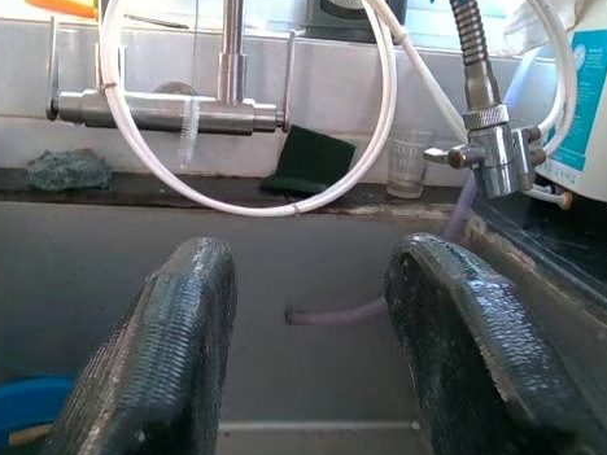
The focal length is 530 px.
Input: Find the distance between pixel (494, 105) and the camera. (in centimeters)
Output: 30.0
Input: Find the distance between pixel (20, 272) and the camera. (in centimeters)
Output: 40.4
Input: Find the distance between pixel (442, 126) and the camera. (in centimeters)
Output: 47.9
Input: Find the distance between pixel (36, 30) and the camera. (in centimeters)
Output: 40.5
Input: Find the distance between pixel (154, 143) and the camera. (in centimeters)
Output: 41.2
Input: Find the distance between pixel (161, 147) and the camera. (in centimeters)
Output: 41.2
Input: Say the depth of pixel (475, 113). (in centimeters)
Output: 30.0
